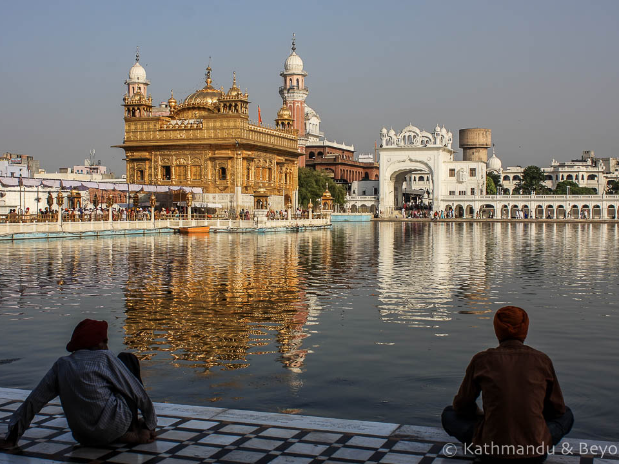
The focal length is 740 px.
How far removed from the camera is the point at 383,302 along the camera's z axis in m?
14.4

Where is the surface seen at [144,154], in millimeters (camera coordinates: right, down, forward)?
(-14307, -6721, 63524)

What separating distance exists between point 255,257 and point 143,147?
133 ft

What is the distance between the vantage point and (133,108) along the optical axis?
64.8m

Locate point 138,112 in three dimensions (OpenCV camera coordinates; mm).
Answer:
(-15021, -10533, 64670)

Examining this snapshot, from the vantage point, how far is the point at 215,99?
63610 millimetres

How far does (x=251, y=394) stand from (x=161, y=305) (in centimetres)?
631

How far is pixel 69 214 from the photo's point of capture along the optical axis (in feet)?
137

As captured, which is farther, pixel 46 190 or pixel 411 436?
pixel 46 190

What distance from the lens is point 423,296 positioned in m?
15.2

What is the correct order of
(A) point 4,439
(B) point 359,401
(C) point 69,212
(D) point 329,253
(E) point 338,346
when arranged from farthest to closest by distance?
(C) point 69,212, (D) point 329,253, (E) point 338,346, (B) point 359,401, (A) point 4,439

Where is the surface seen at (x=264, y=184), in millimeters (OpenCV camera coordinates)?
(-3861, -4079, 63358)

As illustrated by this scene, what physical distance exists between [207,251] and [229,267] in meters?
7.47

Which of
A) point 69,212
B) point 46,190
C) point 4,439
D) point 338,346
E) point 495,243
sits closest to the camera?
point 4,439

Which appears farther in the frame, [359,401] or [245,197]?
[245,197]

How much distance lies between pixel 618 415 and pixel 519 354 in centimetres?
266

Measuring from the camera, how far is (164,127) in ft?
206

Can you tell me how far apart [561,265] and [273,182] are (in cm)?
4448

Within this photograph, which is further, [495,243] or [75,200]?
[75,200]

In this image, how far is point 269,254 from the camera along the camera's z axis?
1097 inches

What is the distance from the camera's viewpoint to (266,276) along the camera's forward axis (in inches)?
747

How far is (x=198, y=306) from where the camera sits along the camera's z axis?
13.5 metres

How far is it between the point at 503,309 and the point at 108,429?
9.86 feet
